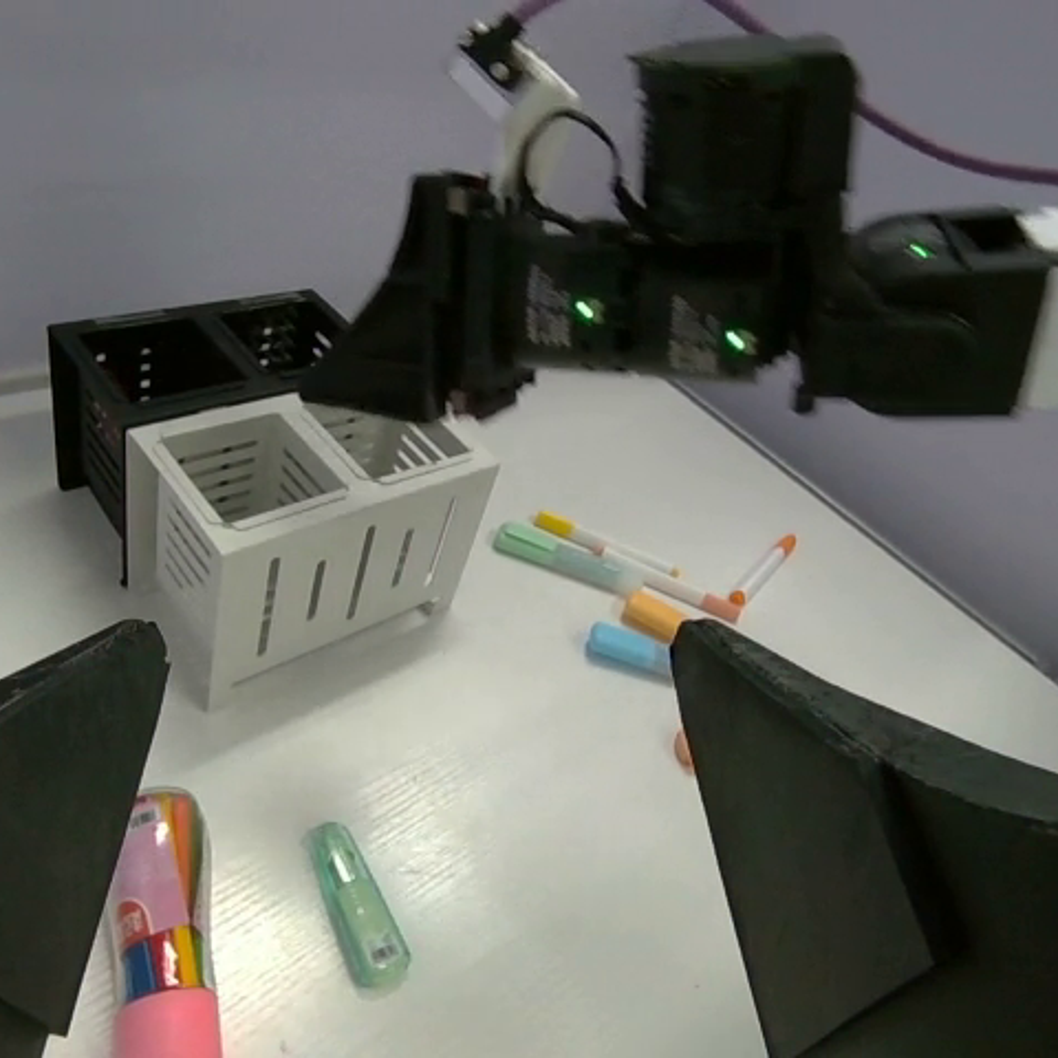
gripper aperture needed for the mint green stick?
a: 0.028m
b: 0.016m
a
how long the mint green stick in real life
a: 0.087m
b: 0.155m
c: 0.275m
a
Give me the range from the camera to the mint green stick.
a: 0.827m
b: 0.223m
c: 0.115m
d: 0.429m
d
